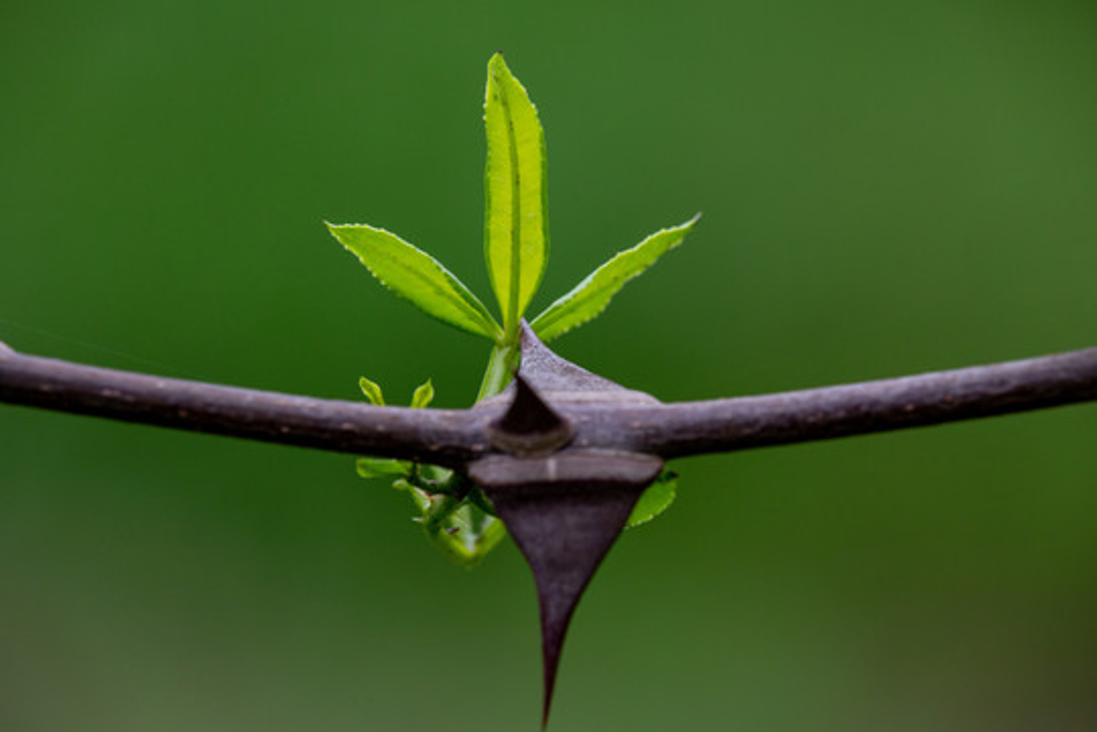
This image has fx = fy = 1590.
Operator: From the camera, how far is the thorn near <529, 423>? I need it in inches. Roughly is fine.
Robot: Approximately 4 inches.
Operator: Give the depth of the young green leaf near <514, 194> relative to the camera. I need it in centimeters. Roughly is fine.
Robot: It's about 13 centimeters away.
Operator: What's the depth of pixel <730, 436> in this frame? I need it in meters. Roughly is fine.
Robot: Estimated at 0.10 meters.
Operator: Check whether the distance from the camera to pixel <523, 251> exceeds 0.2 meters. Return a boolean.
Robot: false
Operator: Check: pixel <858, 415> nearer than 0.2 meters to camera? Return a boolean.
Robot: true
